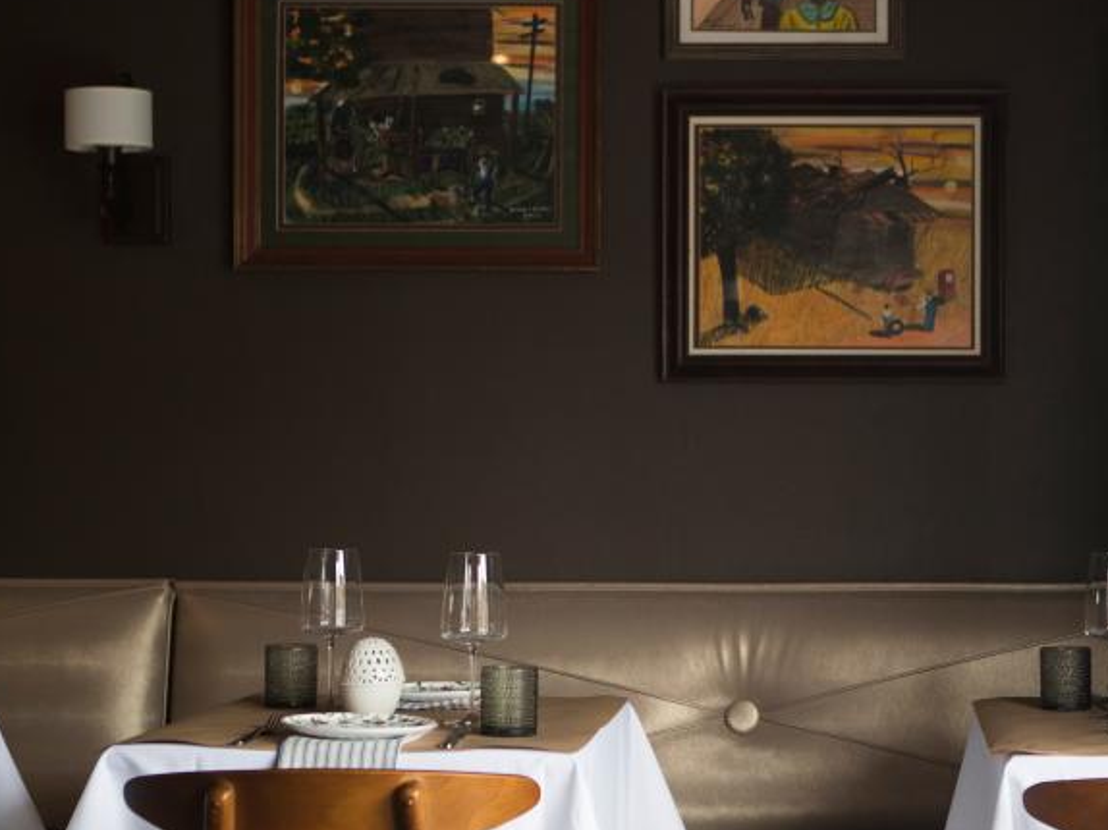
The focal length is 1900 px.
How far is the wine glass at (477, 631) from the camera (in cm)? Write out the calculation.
Endpoints: (474, 549), (474, 694)
True span: about 23.1 cm
Span in the image = 694 - 549 = 145 px
Distance = focal length * true span / span in the image = 1900 * 23.1 / 145 = 302.7 cm
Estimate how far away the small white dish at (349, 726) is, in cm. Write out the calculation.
Endpoints: (281, 726), (437, 726)
True span: about 23.7 cm
Span in the image = 437 - 281 = 156 px
Distance = focal length * true span / span in the image = 1900 * 23.7 / 156 = 288.7 cm
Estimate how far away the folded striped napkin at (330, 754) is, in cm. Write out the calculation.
Endpoints: (276, 751), (401, 751)
True span: about 18.0 cm
Span in the image = 401 - 276 = 125 px
Distance = focal length * true span / span in the image = 1900 * 18.0 / 125 = 273.6 cm
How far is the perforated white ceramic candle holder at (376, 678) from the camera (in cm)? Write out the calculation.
Endpoints: (372, 635), (373, 719)
True span: about 13.3 cm
Span in the image = sqrt((373 - 372)^2 + (719 - 635)^2) = 84 px
Distance = focal length * true span / span in the image = 1900 * 13.3 / 84 = 300.8 cm
